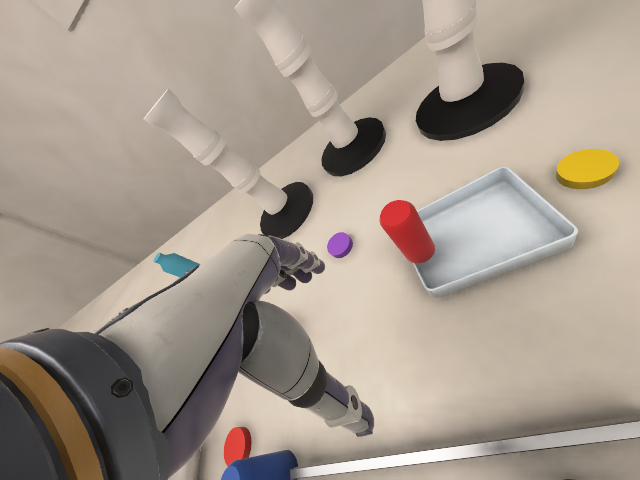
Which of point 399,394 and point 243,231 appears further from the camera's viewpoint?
point 243,231

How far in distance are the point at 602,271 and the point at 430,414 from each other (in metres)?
0.245

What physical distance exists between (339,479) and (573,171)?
0.490 metres

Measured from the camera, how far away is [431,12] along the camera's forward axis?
13.60 inches

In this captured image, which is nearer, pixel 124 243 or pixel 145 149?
pixel 145 149

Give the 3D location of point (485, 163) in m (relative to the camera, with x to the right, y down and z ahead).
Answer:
(0.270, -0.125, 0.388)

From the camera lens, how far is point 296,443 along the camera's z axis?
1.158ft

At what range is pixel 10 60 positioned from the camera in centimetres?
118.9

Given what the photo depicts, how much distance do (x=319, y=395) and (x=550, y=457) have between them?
27.0 centimetres

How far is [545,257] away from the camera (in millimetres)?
283

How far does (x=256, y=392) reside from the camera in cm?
43.6

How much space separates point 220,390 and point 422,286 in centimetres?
33.7

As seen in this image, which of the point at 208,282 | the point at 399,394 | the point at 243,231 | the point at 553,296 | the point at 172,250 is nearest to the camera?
the point at 208,282

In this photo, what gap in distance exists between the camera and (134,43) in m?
1.207

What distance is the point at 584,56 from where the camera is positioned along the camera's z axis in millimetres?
377

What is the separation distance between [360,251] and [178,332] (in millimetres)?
400

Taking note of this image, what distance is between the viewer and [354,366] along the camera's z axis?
1.171 ft

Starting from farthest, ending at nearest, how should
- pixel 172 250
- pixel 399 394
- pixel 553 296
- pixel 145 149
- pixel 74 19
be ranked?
pixel 145 149
pixel 74 19
pixel 172 250
pixel 399 394
pixel 553 296

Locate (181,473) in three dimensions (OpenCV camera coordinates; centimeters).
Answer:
(-23.6, 39.8, 40.5)

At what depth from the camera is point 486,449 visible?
21.5cm

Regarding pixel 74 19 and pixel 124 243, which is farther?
pixel 124 243

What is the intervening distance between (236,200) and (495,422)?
879 mm

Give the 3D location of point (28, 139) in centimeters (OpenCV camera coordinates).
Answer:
(-179.8, -62.0, 146.5)
